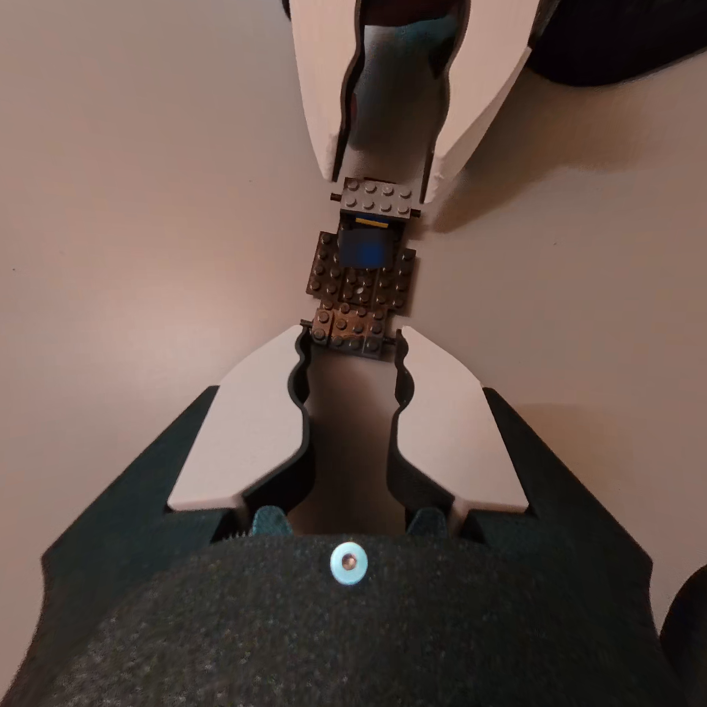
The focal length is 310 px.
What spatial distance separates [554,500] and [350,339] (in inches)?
3.85

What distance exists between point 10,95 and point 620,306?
1.122 ft

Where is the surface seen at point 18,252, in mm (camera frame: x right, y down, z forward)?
(-169, -52, 155)

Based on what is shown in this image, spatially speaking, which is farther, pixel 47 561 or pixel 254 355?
pixel 47 561

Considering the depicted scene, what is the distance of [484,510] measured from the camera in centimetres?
6.2

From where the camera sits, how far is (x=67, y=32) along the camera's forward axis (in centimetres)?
17.2

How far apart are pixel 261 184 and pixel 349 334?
0.310 feet

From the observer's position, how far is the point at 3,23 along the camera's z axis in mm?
172

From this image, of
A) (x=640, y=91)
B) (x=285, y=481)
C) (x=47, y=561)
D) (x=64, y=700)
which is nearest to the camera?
(x=64, y=700)

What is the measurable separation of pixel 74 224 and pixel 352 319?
0.151 meters

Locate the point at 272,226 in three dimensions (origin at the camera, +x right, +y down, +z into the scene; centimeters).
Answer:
(-4.2, -6.6, 15.8)

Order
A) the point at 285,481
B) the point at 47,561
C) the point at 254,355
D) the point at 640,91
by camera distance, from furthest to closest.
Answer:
the point at 640,91 → the point at 47,561 → the point at 254,355 → the point at 285,481

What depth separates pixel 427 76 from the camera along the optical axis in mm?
170

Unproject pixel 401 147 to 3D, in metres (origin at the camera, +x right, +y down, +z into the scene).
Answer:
(0.026, -0.111, 0.164)

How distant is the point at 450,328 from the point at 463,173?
0.280ft

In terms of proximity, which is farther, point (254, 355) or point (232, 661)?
point (254, 355)

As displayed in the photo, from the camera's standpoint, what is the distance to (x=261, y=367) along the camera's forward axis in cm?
9.9

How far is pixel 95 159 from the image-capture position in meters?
0.162

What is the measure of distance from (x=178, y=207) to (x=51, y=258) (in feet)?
0.221

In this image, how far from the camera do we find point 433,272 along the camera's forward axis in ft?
0.509

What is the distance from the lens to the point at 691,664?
4.79 inches

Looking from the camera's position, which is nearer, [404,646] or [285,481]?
[404,646]

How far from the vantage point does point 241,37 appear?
17.2cm
